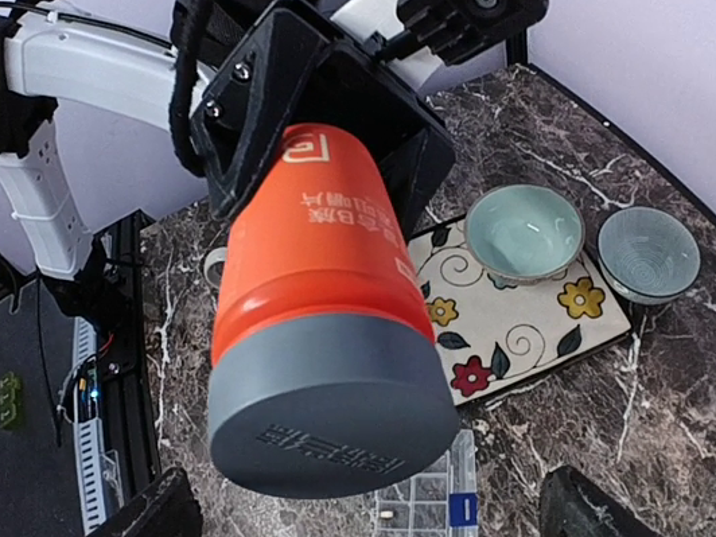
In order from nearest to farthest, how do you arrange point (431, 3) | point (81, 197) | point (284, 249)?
point (284, 249) < point (431, 3) < point (81, 197)

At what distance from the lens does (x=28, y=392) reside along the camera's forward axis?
55.0cm

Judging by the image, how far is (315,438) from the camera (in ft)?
0.268

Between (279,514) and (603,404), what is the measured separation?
1.058 ft

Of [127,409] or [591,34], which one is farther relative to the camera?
[591,34]

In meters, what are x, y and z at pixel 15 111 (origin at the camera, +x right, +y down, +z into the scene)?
(-0.265, -0.120, 0.274)

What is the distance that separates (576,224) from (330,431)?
40.8cm

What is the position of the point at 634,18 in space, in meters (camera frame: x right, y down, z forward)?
(0.351, -0.318, 0.453)

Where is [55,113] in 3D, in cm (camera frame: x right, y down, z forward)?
(-44.2, -22.4, 54.9)

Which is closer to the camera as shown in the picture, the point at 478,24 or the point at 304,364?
the point at 304,364

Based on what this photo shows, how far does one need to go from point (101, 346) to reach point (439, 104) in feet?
2.020

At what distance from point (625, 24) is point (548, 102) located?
0.181 meters

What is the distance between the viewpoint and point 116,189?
68.2cm

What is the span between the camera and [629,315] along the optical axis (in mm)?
416

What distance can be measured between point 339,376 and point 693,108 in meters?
0.582

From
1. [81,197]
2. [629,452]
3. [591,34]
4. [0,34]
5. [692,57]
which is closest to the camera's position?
[0,34]

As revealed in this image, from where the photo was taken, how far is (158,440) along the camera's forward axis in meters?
0.467

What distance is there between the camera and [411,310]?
0.093m

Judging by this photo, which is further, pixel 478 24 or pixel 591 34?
pixel 591 34

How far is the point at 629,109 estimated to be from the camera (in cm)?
55.2

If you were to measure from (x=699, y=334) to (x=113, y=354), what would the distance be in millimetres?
693

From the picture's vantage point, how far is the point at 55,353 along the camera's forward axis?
22.83 inches

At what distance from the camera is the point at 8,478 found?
0.471 meters
